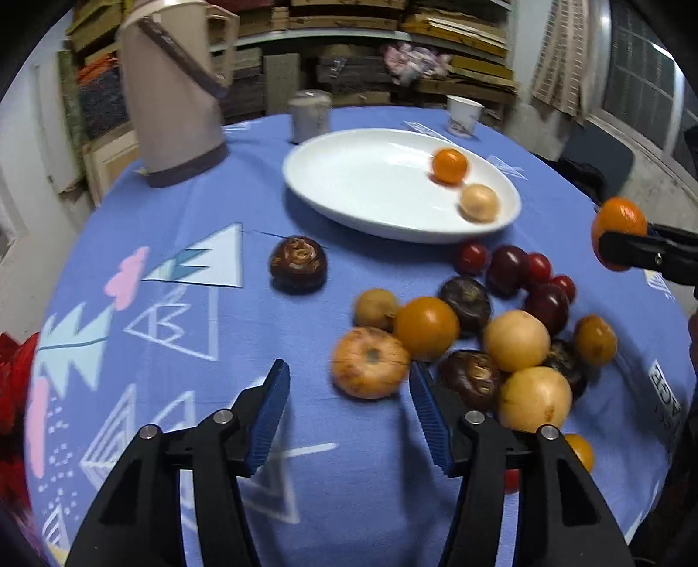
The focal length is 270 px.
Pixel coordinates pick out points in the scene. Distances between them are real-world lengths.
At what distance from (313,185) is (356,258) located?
110 millimetres

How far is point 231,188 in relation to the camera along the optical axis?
0.295 metres

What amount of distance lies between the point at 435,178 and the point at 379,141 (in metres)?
0.104

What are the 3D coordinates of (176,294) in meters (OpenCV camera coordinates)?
(-0.144, -0.002, 0.189)

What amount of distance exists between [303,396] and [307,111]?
0.389 meters

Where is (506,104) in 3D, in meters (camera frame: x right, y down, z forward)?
(0.970, -1.200, 1.130)

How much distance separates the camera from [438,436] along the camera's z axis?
77mm

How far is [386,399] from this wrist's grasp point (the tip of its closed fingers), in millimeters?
34

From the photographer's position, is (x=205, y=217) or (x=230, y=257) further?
(x=205, y=217)

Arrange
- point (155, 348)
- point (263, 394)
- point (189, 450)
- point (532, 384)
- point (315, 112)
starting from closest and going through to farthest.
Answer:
point (189, 450)
point (263, 394)
point (532, 384)
point (155, 348)
point (315, 112)

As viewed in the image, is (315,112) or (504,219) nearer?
(504,219)

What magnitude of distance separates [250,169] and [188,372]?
0.965ft

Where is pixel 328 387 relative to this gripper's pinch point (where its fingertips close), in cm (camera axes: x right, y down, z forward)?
(-1.2, 1.7, 1.7)

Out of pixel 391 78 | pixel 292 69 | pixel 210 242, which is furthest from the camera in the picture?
pixel 391 78

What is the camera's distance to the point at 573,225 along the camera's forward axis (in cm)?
27.2

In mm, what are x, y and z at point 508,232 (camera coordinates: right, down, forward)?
(170, -69, 248)

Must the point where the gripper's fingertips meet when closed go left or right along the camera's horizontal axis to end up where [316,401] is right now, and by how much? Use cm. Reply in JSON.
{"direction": "left", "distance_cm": 1.9}

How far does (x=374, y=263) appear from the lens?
211mm

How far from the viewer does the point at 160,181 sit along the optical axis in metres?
0.320

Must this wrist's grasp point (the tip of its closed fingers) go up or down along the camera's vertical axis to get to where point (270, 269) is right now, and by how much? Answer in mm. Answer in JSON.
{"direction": "up", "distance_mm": 55}

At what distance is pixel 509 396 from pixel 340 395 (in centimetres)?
9.5

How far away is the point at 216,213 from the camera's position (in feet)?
0.850

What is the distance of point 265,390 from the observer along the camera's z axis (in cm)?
9.3

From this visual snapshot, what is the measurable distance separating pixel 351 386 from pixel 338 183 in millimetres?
228

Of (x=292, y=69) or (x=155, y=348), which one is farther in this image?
(x=292, y=69)

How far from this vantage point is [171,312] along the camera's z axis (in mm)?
178

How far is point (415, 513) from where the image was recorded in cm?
10.1
